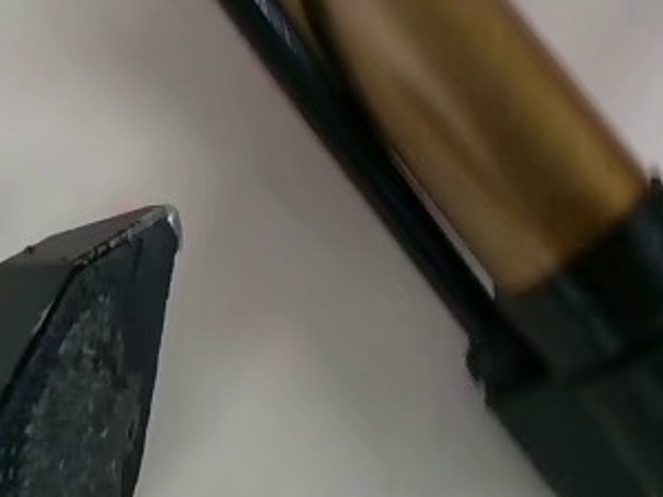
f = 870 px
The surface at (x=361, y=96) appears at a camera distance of 12.9 centimetres.
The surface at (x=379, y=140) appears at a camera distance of 13.3 centimetres.
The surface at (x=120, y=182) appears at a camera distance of 13.5 centimetres.
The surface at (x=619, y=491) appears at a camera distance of 13.7 centimetres.
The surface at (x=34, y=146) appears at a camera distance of 13.1 centimetres.
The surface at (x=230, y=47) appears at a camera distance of 14.6 centimetres.
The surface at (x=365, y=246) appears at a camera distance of 14.7 centimetres.
